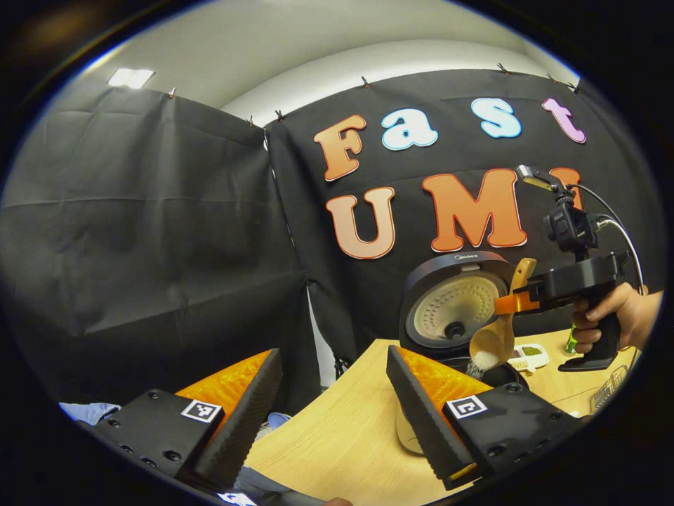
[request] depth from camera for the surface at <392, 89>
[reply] Approximately 749 mm.
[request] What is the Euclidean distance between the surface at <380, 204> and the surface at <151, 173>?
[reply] They're about 833 mm apart.
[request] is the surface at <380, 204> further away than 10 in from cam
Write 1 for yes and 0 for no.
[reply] 1
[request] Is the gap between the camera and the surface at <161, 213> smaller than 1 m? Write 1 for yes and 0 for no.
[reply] 1
